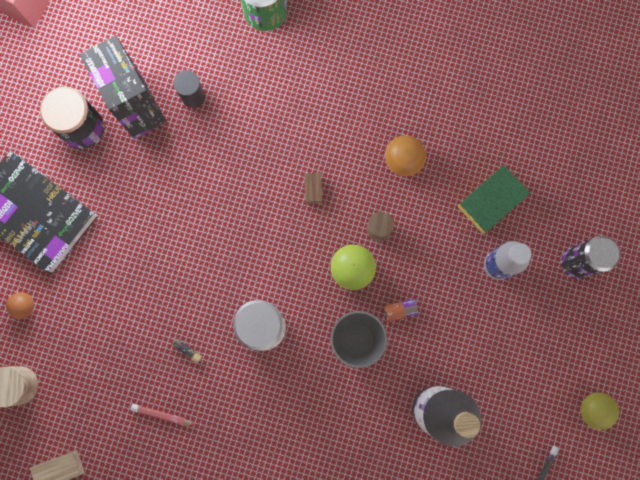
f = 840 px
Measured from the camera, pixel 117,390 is 1.34 meters away.
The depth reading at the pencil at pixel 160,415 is 1.32 meters.
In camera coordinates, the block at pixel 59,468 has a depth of 1.30 meters.
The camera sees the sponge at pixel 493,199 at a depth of 1.35 meters.
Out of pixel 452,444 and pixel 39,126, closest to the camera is pixel 452,444.
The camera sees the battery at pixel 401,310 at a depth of 1.33 meters.
